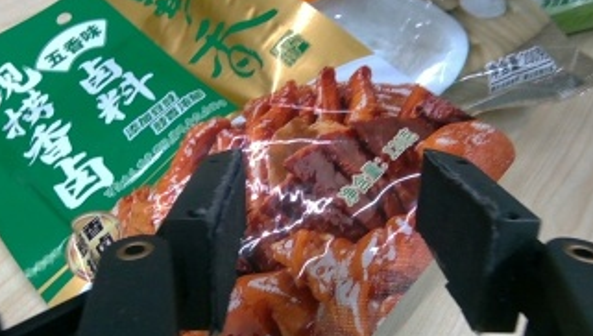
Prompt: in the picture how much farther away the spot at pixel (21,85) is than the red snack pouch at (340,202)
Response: Roughly 1.8 in farther from the camera.

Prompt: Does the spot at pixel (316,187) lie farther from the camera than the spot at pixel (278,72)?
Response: No.

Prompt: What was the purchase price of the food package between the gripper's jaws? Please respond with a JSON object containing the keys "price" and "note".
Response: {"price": null, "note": "The purchase price cannot be determined from the photo."}

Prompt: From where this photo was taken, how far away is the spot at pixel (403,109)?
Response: 6.6 in, roughly.

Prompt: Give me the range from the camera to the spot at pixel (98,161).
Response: Approximately 6.4 in.

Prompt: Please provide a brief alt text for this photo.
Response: Black gripper jaws over packaged food with Chinese text.

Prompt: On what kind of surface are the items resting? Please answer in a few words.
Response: A light, wood-toned surface.

